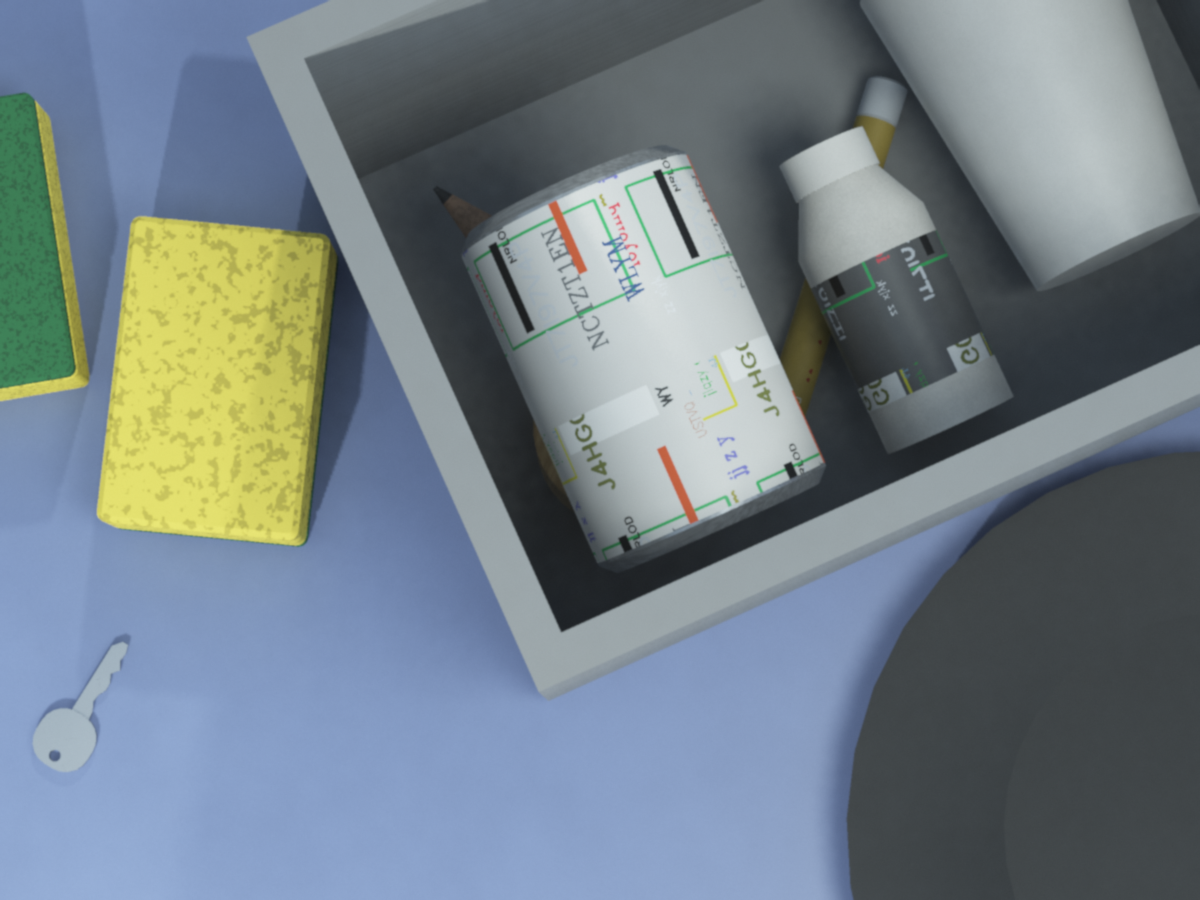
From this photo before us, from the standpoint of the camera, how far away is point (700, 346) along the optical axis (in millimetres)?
783

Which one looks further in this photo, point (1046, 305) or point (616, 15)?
point (1046, 305)

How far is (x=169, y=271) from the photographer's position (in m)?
0.894

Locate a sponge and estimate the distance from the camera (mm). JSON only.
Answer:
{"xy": [218, 381], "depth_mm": 890}

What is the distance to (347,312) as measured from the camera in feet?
3.044

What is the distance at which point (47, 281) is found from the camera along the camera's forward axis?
35.30 inches

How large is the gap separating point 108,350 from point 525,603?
0.243 metres

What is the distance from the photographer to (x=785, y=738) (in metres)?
0.913

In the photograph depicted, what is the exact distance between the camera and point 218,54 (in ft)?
3.075

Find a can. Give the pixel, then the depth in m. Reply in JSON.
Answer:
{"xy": [641, 356], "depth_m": 0.780}

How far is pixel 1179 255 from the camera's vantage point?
92.8cm

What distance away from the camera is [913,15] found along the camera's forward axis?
87.2 centimetres

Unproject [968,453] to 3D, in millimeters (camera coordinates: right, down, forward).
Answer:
(101, 1, 752)

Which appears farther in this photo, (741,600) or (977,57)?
(977,57)

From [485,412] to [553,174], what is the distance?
3.33 inches

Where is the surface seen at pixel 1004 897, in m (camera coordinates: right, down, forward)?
(0.134, 0.148, 0.903)

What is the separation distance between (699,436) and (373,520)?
0.582 ft

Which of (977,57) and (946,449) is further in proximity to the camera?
(946,449)

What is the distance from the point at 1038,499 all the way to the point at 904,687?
0.076 m
